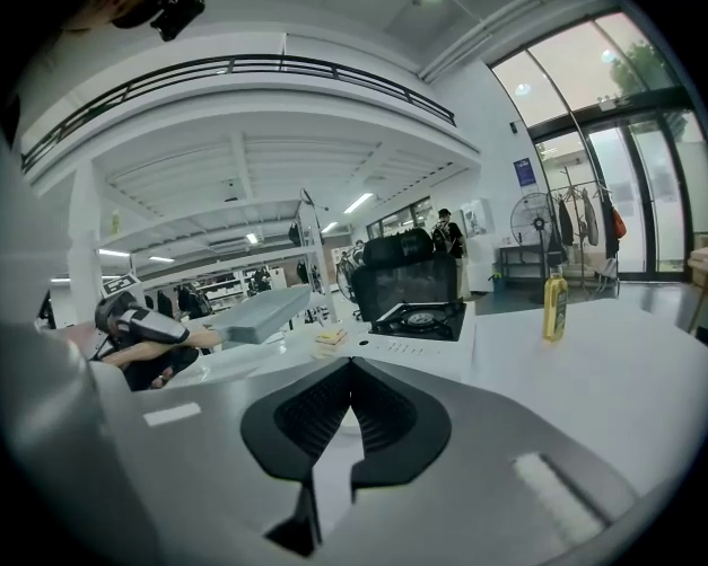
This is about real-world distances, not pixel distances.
Work out how far the spot at (x=349, y=171) is from the spot at (x=465, y=142).
Answer:
~2.15 metres
Work out how far the spot at (x=500, y=301) is from the spot at (x=491, y=276).
Answer:
~0.52 metres
Work out how far the spot at (x=471, y=279) is from the spot at (x=318, y=162).
Answer:
~3.38 metres
